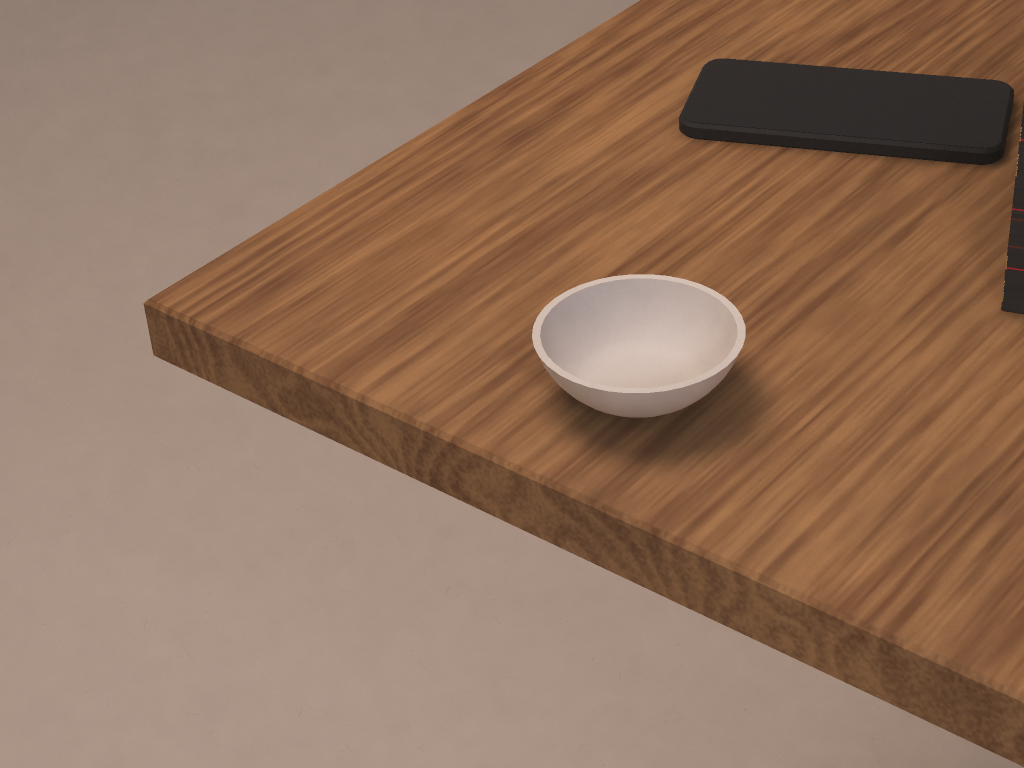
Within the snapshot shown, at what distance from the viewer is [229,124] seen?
255.7 cm

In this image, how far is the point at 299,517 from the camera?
1.878 m

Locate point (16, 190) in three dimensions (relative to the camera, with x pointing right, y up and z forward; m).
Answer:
(-0.622, 0.243, 2.441)

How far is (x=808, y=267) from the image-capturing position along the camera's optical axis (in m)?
0.792

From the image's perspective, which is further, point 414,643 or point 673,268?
point 414,643

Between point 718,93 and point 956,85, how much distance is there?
10.9 cm

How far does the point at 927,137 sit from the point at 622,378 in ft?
0.722

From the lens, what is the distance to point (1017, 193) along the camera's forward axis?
72.7 centimetres

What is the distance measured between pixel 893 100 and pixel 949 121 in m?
0.031

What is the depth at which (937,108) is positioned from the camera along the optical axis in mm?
880

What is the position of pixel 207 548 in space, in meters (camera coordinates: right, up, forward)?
(-0.289, -0.156, 1.847)

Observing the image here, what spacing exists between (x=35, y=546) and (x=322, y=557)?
0.281 metres

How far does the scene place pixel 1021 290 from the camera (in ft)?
2.458

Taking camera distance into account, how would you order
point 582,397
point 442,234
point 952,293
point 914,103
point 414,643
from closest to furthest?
point 582,397 < point 952,293 < point 442,234 < point 914,103 < point 414,643

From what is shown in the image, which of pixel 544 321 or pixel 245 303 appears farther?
pixel 245 303

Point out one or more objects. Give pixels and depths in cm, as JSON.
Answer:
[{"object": "bowl", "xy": [639, 343], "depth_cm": 74.4}]

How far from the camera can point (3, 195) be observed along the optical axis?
2433mm

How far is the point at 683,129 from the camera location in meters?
0.886
